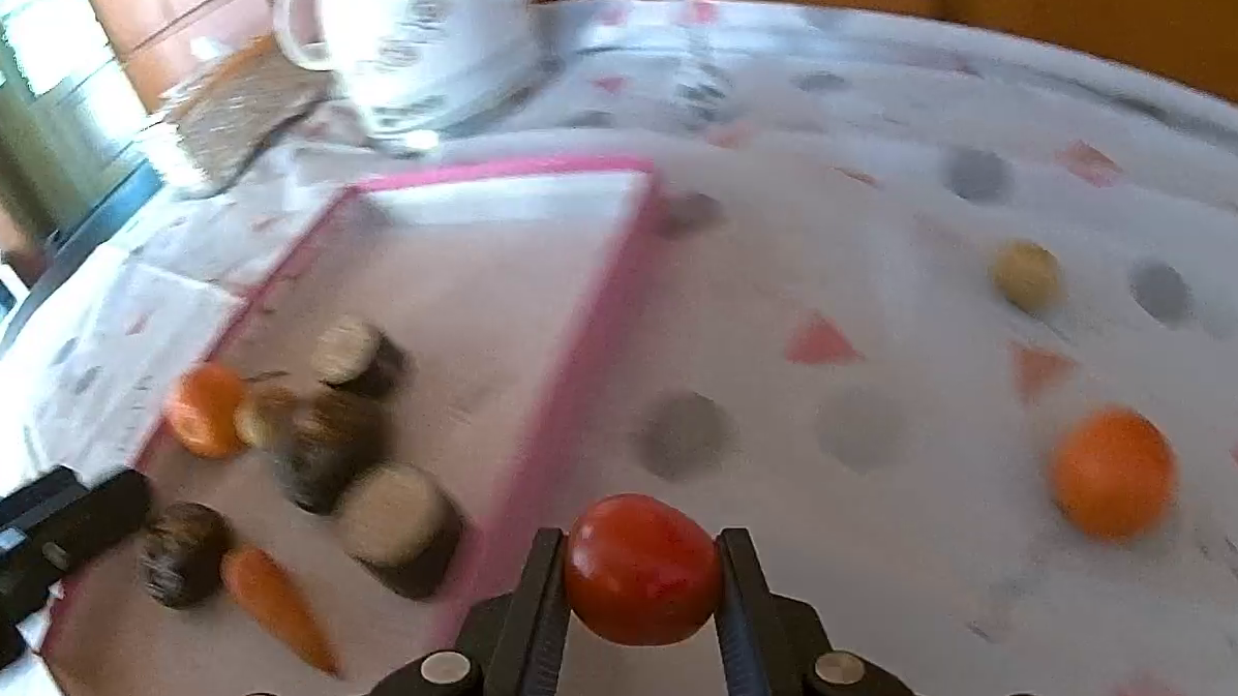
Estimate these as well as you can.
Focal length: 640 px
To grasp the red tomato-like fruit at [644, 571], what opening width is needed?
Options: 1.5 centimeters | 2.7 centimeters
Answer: 2.7 centimeters
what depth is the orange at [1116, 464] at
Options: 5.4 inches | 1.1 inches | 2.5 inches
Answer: 5.4 inches
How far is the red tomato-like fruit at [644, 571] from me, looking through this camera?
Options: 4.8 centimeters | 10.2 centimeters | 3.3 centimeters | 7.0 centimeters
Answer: 10.2 centimeters
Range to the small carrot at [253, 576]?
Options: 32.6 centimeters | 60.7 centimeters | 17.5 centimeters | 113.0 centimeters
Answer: 17.5 centimeters
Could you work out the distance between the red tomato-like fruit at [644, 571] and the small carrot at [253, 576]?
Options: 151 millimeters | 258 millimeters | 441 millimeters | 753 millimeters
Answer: 151 millimeters
